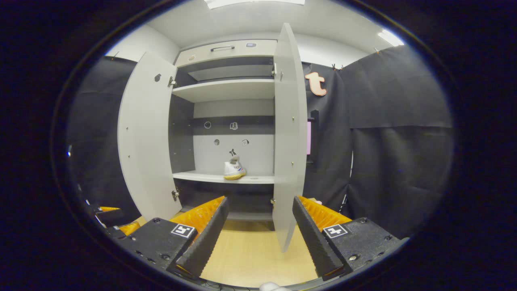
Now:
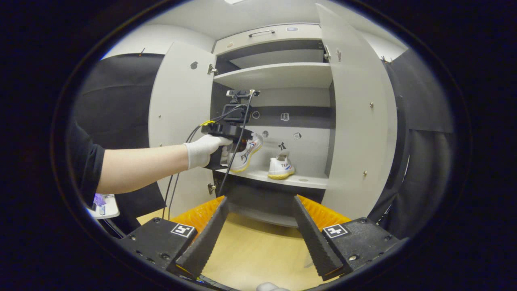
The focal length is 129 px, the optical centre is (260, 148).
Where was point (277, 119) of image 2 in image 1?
[227, 128]
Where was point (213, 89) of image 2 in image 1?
[171, 102]
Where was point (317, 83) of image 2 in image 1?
[264, 95]
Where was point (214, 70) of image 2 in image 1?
[173, 83]
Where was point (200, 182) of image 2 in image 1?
[165, 190]
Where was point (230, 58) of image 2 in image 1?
[189, 71]
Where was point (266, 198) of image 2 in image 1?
hidden
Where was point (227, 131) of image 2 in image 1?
moved
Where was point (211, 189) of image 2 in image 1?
[175, 196]
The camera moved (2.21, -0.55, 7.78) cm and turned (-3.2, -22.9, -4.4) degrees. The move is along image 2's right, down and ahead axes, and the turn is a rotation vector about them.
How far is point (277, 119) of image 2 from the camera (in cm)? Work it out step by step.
Same point in image 1: (227, 128)
Lens distortion: too large to triangulate
Depth ≈ 65.4 cm
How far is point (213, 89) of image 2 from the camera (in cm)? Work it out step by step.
Same point in image 1: (171, 102)
Lens distortion: too large to triangulate
Depth ≈ 48.9 cm
